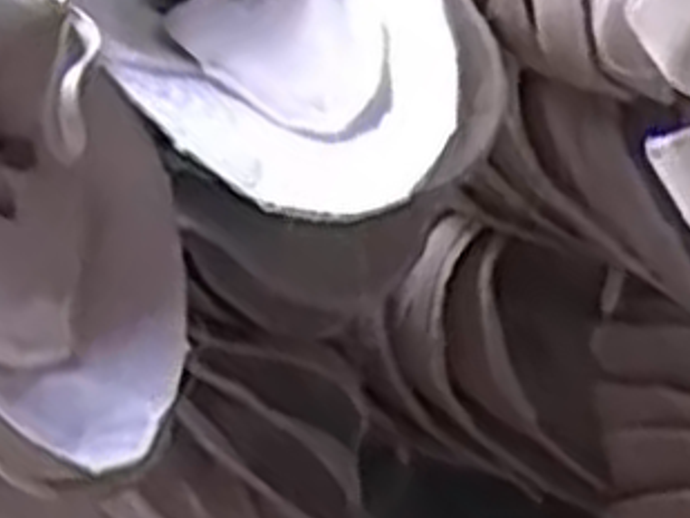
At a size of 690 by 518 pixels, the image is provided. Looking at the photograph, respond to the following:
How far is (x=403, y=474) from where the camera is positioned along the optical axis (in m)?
0.946

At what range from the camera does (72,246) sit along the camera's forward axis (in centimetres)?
68.4

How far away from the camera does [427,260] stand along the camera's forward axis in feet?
2.925

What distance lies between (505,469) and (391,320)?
0.340 ft

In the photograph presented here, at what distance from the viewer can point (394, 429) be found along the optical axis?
940 mm

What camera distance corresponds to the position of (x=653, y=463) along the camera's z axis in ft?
2.710

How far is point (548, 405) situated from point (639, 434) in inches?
2.90

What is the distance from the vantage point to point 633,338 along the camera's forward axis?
2.696 ft

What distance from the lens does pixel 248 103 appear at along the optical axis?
68.0 centimetres

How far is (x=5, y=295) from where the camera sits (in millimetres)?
653

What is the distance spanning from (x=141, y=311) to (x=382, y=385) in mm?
269

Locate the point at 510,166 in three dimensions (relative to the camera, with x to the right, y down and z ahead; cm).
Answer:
(8.6, -4.8, 83.6)

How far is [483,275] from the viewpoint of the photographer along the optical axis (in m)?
0.898

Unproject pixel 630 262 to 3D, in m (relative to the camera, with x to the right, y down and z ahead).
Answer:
(0.146, 0.002, 0.815)

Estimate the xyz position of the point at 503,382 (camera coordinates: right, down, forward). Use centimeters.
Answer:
(8.9, 6.9, 89.8)
